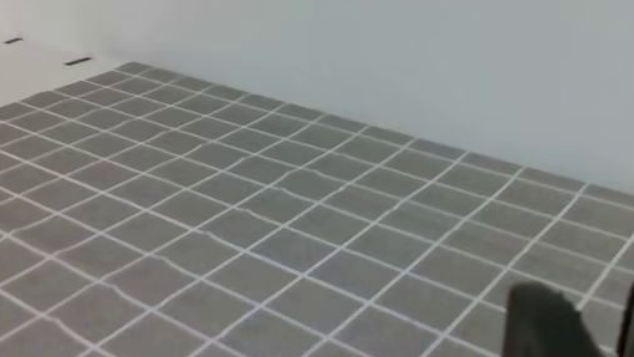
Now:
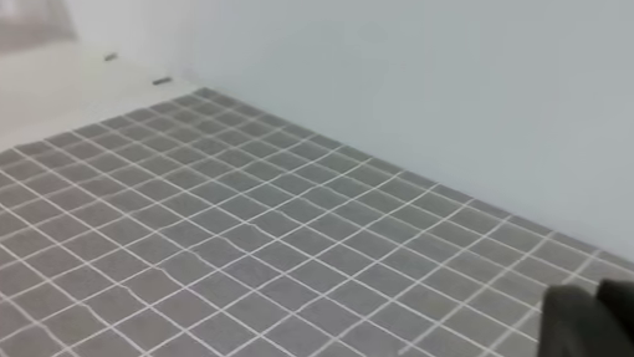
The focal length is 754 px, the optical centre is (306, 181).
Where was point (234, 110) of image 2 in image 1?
[176, 83]
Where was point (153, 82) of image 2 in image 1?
[66, 63]
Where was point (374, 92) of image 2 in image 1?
[364, 32]
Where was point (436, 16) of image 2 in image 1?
out of view
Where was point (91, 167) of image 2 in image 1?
out of view
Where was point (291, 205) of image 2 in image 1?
[262, 199]
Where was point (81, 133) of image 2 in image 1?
out of view
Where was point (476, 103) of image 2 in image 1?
[519, 24]
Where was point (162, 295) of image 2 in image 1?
out of view
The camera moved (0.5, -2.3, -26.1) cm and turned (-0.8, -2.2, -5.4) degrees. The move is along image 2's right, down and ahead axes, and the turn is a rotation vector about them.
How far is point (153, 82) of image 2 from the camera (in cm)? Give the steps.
In image 1: (66, 63)
Lens distortion: small
With the camera's turn undone = (66, 63) rotated by (0.8, 2.2, 5.4) degrees = (109, 33)
Disparity in y = 33 - 82 = -49 px
Pixels from centre = 33 - 181 = -148 px
Depth = (focal length · move down - pixels from centre · move ahead) / disparity = (754 · (-2.3) - (-148) · (-26.1)) / (-49) = (-1734.2 - 3862.8) / (-49) = -5597 / (-49) = 114.2 cm
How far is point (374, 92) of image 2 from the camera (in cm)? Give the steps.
In image 1: (364, 32)
Lens distortion: small
With the camera's turn undone = (364, 32) rotated by (0.8, 2.2, 5.4) degrees = (408, 28)
Disparity in y = 28 - 92 = -64 px
Pixels from centre = 28 - 181 = -153 px
Depth = (focal length · move down - pixels from centre · move ahead) / disparity = (754 · (-2.3) - (-153) · (-26.1)) / (-64) = (-1734.2 - 3993.3) / (-64) = -5727.5 / (-64) = 89.5 cm
